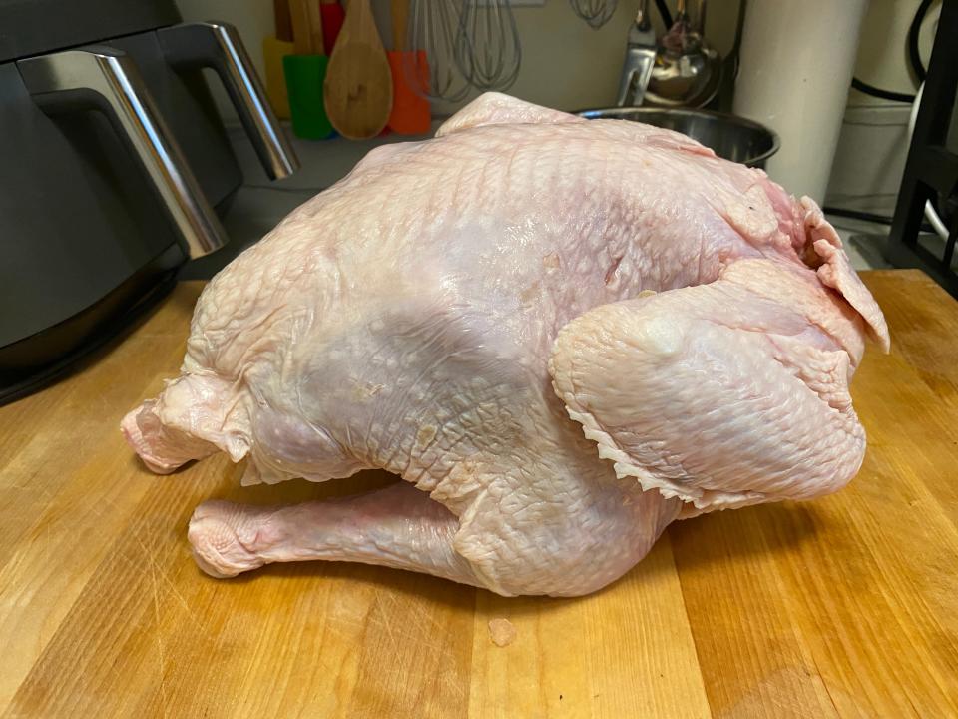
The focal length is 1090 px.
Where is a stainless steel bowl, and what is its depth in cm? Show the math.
Location: (705, 131)
Endpoints: (577, 113), (776, 147)
Size in pixels = sqrt((776 - 577)^2 + (147 - 113)^2) = 202 px
Physical size ≈ 15.8 cm
Distance = focal length * physical size / size in pixels = 1090 * 15.8 / 202 = 85.3 cm
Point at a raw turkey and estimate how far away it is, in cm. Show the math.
Location: (518, 358)
Endpoints: (123, 423), (871, 298)
Size in pixels = sqrt((871 - 123)^2 + (423 - 298)^2) = 758 px
Physical size ≈ 37.9 cm
Distance = focal length * physical size / size in pixels = 1090 * 37.9 / 758 = 54.5 cm
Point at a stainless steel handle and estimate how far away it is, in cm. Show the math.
Location: (133, 124)
Endpoints: (59, 52), (225, 242)
Size in pixels = sqrt((225 - 59)^2 + (242 - 52)^2) = 252 px
Physical size ≈ 15.6 cm
Distance = focal length * physical size / size in pixels = 1090 * 15.6 / 252 = 67.5 cm
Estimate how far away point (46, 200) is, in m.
0.676
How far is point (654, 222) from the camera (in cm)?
54.6
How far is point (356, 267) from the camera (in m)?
0.536
